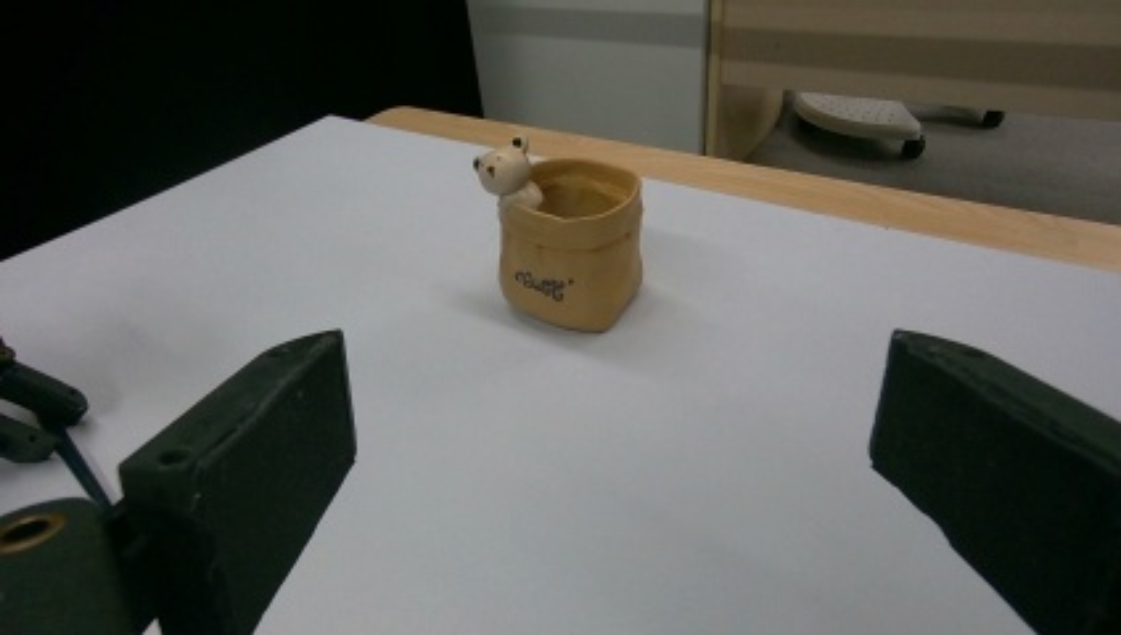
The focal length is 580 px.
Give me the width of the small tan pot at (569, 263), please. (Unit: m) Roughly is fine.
Roughly 0.07 metres.
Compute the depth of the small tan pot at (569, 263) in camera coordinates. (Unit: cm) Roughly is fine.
The small tan pot at (569, 263) sits about 30 centimetres away.
